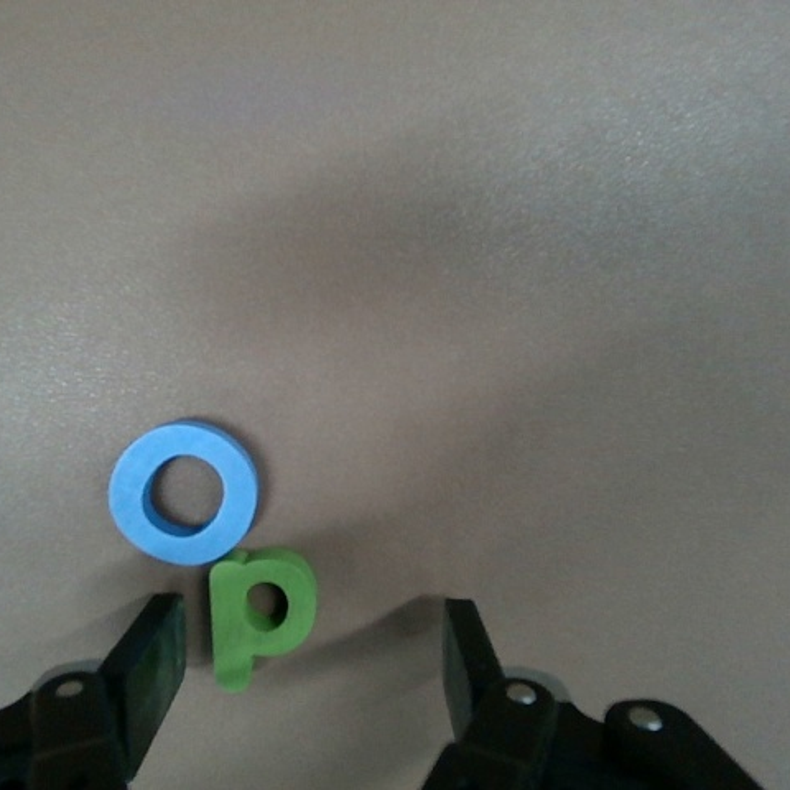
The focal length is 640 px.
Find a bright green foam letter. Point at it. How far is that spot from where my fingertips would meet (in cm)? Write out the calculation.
Where the fingertips would meet: at (312, 643), depth ≈ 16.4 cm
Bright green foam letter: at (246, 634), depth ≈ 14.8 cm
Forward = object depth − fingertip depth = 14.8 − 16.4 = -1.6 cm
Right of the fingertips ≈ -1.4 cm
Down from the fingertips ≈ -0.8 cm
Total distance = √(forward² + right² + down²) = √((-1.6)² + (-1.4)² + (-0.8)²) = 2.3 cm
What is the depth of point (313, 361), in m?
0.148
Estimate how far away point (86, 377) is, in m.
0.145
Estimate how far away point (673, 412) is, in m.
0.156
